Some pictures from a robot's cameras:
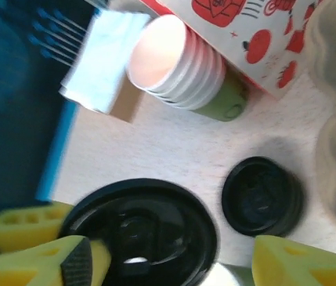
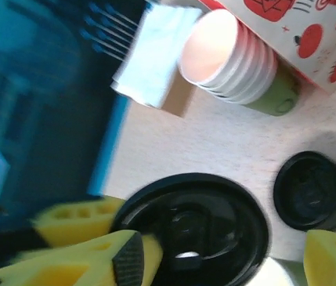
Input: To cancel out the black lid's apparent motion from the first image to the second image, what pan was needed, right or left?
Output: right
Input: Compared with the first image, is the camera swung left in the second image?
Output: yes
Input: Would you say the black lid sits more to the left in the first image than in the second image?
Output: yes
